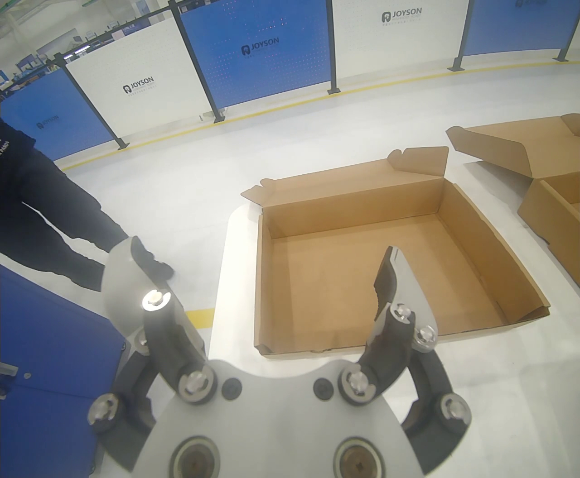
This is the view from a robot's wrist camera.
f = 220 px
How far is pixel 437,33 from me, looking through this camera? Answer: 2214 mm
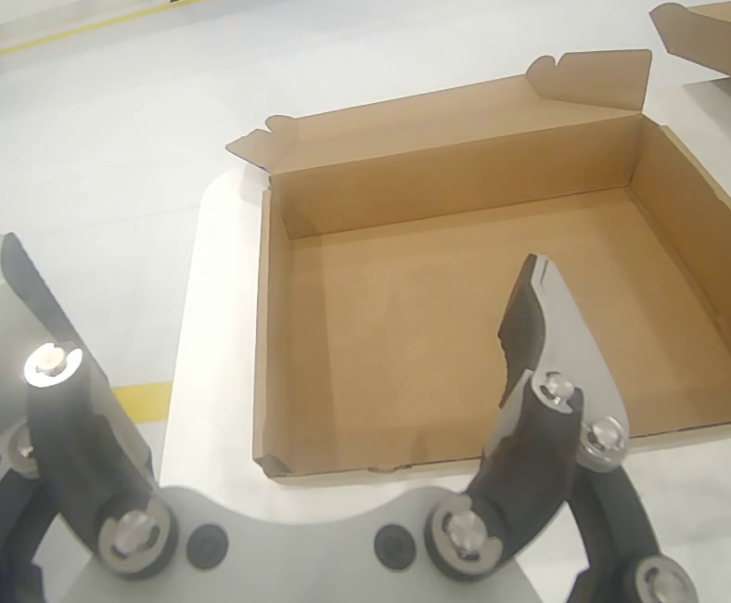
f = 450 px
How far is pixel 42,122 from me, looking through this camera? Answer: 1970 mm
